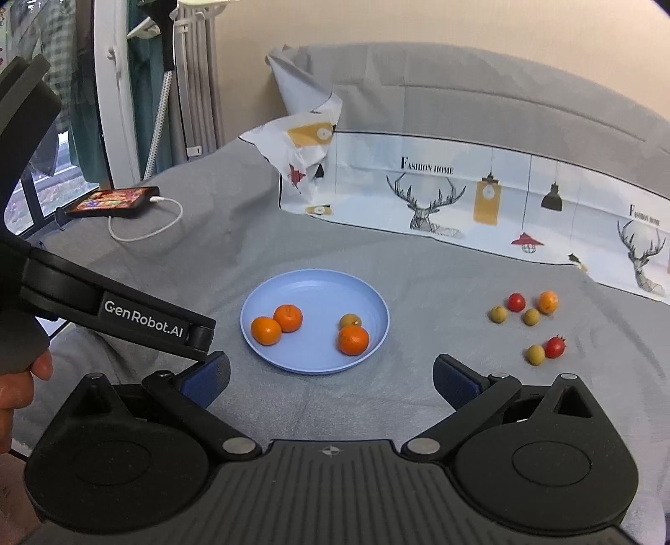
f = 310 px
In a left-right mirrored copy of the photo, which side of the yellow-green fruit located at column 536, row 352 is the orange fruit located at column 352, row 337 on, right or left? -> Right.
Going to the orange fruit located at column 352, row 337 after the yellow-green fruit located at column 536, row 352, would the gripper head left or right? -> Left.
